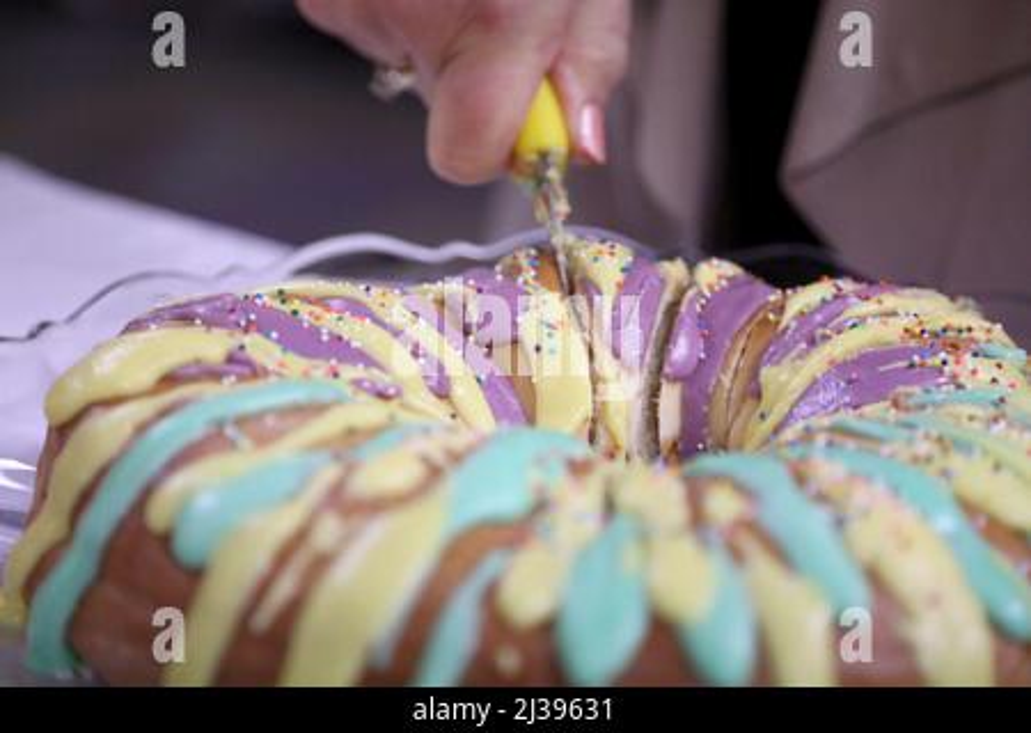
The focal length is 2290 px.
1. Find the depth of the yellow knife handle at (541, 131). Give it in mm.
I'd say 729 millimeters.
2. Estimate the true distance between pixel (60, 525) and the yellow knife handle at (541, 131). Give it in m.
Looks like 0.224 meters.
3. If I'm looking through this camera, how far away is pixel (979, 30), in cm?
84.0 centimeters, roughly.
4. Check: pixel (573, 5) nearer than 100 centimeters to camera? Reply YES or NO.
YES
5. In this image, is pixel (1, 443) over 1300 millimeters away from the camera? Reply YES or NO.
NO
